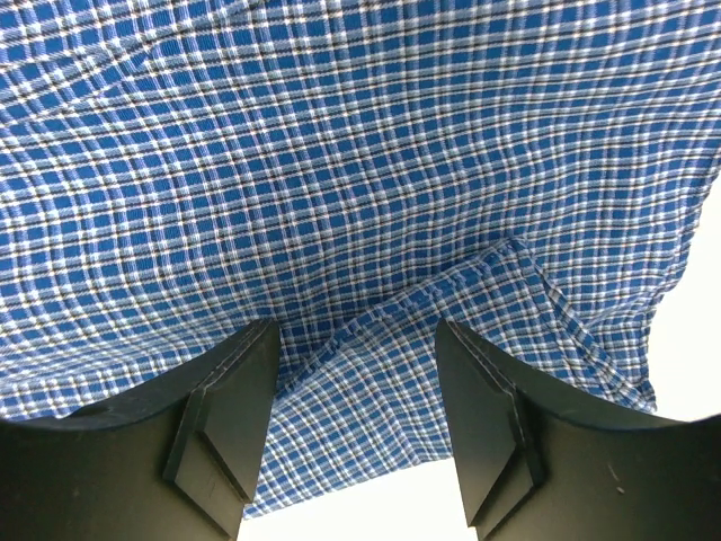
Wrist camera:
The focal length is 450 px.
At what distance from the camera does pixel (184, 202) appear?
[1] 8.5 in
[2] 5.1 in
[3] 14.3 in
[2] 5.1 in
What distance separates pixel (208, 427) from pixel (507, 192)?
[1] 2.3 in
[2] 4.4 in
[2] 4.4 in
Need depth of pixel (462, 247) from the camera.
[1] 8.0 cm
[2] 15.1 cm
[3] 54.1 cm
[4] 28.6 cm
[2] 15.1 cm
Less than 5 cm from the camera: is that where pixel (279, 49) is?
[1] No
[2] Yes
[1] No
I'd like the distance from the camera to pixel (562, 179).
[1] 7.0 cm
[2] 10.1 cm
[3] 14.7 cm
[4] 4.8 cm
[3] 14.7 cm
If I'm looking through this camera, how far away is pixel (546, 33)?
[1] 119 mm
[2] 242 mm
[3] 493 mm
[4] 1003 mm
[1] 119 mm
